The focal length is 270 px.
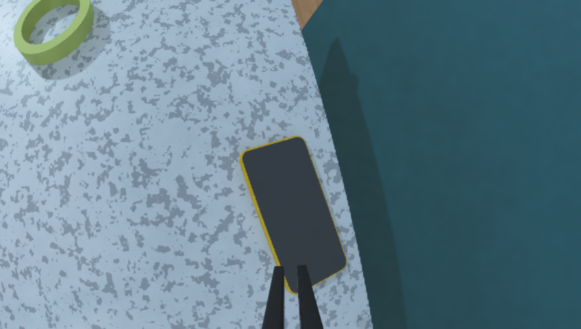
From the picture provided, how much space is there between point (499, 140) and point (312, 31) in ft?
1.760

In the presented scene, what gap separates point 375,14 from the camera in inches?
17.30

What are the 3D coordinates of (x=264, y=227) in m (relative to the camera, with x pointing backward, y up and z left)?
(-0.236, -0.057, 0.023)

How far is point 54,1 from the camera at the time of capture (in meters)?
0.179

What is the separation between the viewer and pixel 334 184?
28.1 centimetres

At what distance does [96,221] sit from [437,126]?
0.461m

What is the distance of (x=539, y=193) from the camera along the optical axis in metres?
0.233

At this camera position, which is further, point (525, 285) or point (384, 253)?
point (384, 253)

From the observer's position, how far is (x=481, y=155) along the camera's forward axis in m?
0.313

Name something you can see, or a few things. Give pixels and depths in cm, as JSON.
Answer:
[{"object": "phone", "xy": [293, 210], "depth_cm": 24.9}]

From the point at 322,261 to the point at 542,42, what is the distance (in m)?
0.368

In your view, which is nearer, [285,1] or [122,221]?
[122,221]

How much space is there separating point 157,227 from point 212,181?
0.065m

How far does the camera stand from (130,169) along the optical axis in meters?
0.206

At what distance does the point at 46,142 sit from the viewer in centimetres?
17.5

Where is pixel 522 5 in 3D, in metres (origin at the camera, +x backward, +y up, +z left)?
(-0.198, 0.199, -0.290)

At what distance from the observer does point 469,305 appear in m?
0.340

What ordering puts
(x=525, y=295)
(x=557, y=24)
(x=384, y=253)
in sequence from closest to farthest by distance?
1. (x=557, y=24)
2. (x=525, y=295)
3. (x=384, y=253)
